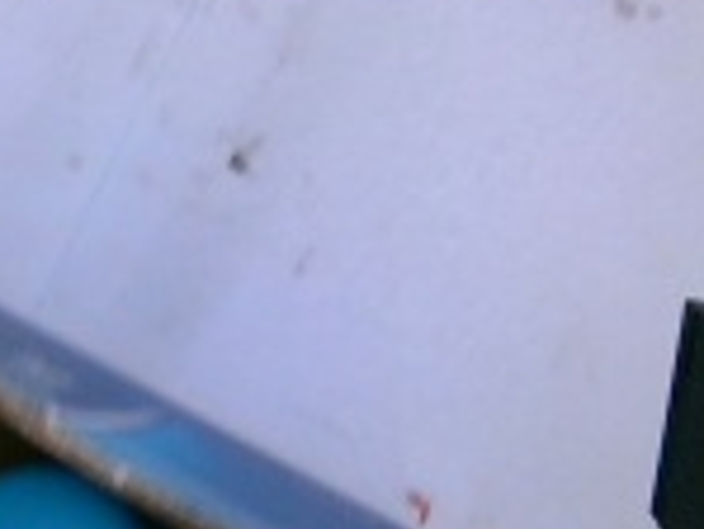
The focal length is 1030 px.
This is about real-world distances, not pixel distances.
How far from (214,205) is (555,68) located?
127mm

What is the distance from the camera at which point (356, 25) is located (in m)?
0.37

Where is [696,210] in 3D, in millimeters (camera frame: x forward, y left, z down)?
(374, -118, -18)

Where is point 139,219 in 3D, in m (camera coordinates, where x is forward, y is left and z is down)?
(0.358, 0.075, -0.016)

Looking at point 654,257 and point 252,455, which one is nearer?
point 252,455

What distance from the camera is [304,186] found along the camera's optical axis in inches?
14.31

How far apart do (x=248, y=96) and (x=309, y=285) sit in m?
0.07

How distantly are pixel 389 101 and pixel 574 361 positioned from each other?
111 mm

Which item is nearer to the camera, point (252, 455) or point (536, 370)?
point (252, 455)

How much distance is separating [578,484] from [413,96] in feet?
0.48

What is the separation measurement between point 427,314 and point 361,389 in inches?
1.38

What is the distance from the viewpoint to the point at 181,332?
356 mm

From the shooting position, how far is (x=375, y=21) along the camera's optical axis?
37.0 centimetres

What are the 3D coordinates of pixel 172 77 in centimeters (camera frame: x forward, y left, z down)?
(36.2, 6.4, -6.5)

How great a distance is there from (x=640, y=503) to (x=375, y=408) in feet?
0.32

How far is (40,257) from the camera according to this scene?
0.35 meters

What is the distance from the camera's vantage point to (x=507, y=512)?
0.36 meters

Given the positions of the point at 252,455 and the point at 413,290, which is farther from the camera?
the point at 413,290

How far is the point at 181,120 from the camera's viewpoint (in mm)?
362

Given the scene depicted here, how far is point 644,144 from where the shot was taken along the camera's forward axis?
0.38m

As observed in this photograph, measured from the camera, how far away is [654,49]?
37.7 cm
